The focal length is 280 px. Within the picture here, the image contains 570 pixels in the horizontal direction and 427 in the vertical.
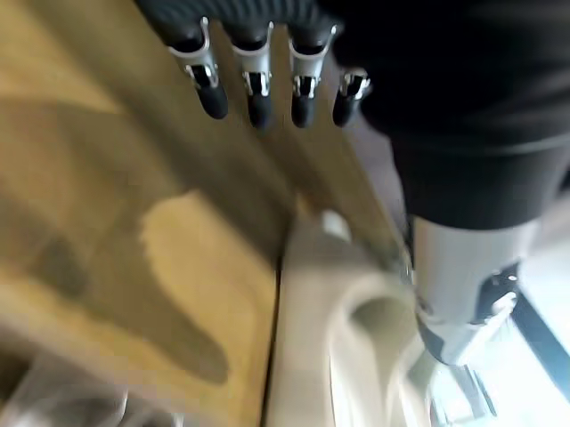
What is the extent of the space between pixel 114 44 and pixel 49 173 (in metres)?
0.10

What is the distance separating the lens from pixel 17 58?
0.395 feet

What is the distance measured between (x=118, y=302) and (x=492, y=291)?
152 mm

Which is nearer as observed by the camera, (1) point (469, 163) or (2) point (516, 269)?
(1) point (469, 163)

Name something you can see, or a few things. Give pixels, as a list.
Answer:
- cream slipper (346, 330)

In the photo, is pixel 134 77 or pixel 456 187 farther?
pixel 134 77

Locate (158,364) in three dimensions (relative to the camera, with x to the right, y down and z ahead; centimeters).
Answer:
(-6.2, 6.3, 13.0)

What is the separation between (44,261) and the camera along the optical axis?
4.17 inches

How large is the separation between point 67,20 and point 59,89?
46 mm

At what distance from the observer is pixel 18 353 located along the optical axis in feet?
0.31

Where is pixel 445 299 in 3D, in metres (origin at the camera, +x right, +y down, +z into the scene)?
(0.060, 0.027, 0.109)

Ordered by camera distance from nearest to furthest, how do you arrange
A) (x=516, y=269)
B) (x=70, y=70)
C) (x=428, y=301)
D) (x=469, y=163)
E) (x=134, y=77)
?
(x=469, y=163) < (x=516, y=269) < (x=428, y=301) < (x=70, y=70) < (x=134, y=77)

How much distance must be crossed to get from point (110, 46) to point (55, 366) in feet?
0.57

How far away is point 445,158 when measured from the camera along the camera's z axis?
0.224ft

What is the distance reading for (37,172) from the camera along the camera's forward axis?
0.375ft

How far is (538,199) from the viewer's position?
0.07 m

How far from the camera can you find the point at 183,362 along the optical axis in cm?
14.2

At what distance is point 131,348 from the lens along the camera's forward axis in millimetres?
123
